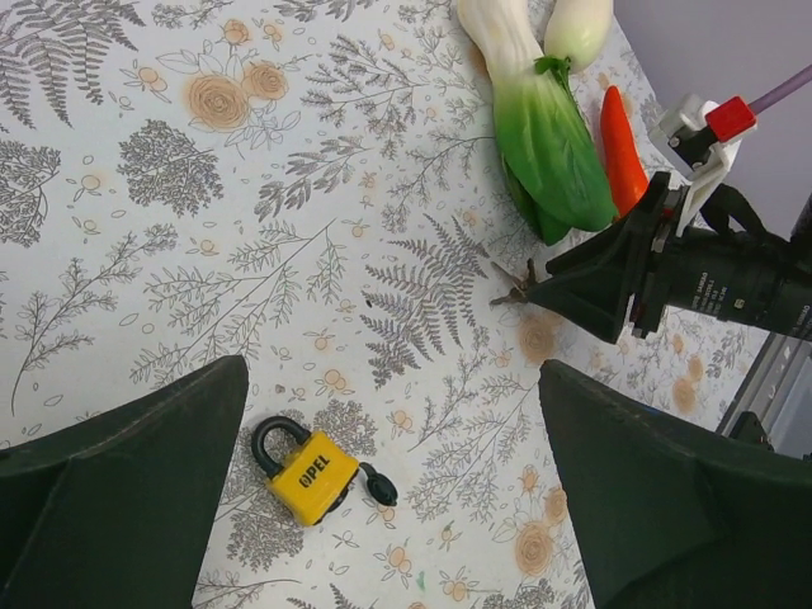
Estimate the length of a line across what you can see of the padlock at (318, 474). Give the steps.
Real span ≈ 4.5 cm
Edge pixels: (293, 512), (338, 447)
Span in pixels = sqrt((338 - 293)^2 + (512 - 447)^2) = 79 px
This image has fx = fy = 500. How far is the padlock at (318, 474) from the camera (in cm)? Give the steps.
Depth = focal length * real span / span in pixels = 500 * 4.5 / 79 = 28.5 cm
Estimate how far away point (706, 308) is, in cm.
32.6
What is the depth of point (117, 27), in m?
0.307
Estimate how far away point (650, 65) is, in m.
0.614
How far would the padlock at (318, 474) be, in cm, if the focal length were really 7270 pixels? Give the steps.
Depth = focal length * real span / span in pixels = 7270 * 4.5 / 79 = 414.1 cm
